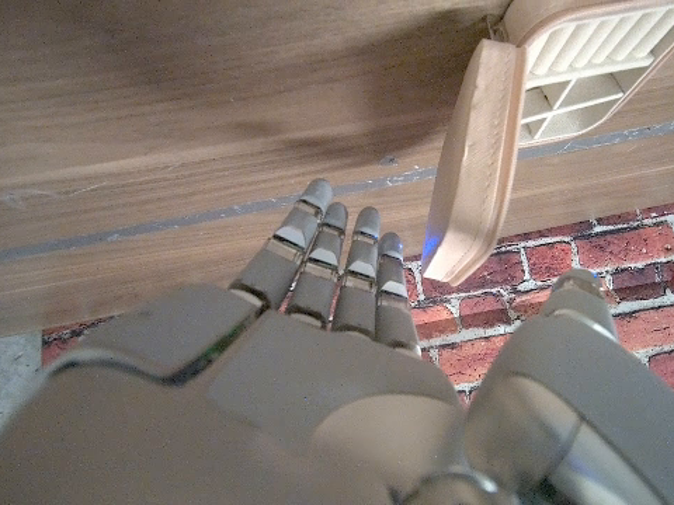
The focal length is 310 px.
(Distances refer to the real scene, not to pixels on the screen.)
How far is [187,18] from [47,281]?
36.8cm

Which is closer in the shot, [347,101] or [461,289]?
[347,101]

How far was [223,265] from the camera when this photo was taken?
0.432 meters

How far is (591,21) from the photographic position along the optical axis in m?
0.130

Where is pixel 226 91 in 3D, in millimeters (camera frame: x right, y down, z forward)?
(-60, -82, 187)

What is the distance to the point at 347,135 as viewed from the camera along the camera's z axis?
230mm

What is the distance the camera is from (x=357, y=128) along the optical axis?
0.736ft

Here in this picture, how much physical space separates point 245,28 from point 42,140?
13.8 cm

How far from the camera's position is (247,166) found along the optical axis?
25.0cm

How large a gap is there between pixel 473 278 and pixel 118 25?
51.3 cm

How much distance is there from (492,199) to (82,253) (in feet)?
1.239

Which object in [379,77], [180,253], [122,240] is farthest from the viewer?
[180,253]

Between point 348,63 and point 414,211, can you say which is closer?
point 348,63

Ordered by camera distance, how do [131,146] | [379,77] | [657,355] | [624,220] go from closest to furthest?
1. [379,77]
2. [131,146]
3. [657,355]
4. [624,220]

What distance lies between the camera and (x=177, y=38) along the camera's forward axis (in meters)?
0.158

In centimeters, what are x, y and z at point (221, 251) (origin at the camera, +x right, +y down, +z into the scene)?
(-13.2, 0.0, 38.7)

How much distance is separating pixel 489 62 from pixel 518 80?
1.5 cm

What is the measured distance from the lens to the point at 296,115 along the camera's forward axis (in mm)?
208

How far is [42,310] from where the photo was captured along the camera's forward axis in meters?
0.475

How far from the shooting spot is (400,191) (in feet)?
1.038

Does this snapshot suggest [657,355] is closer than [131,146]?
No

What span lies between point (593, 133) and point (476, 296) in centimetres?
30.0

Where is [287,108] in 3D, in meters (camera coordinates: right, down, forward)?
(-0.029, -0.082, 0.202)
